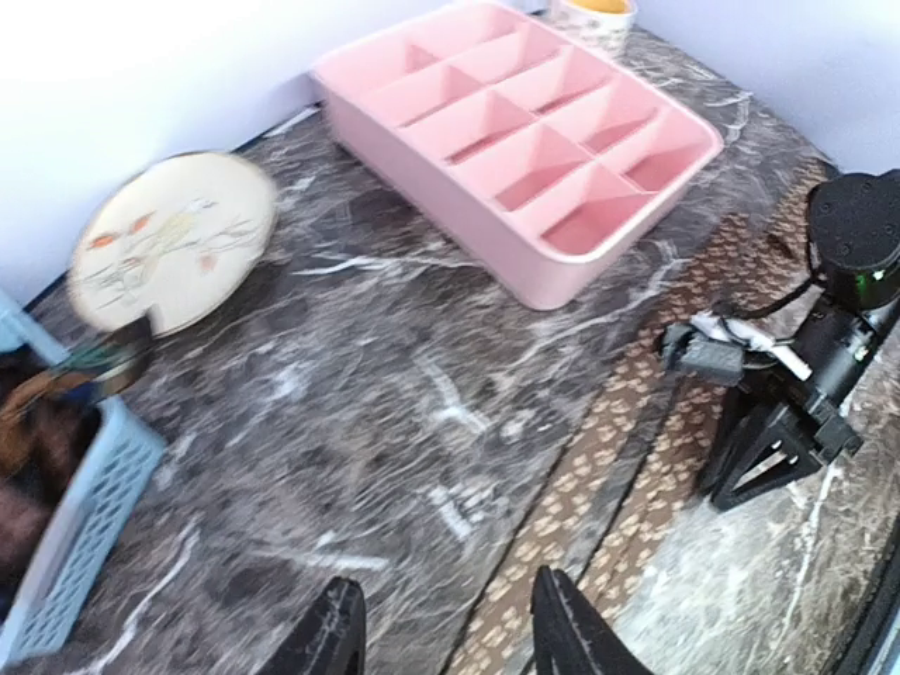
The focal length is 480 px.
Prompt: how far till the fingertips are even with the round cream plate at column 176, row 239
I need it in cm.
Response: Approx. 31.3cm.

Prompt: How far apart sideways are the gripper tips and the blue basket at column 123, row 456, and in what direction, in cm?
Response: It's 20.3cm to the left.

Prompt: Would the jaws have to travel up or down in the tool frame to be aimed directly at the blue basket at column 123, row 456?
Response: You'd move down.

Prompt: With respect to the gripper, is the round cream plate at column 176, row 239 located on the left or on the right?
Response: Looks like left.

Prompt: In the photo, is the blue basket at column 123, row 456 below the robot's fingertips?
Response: No.

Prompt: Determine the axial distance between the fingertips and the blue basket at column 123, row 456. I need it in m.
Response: About 0.140m along the axis.

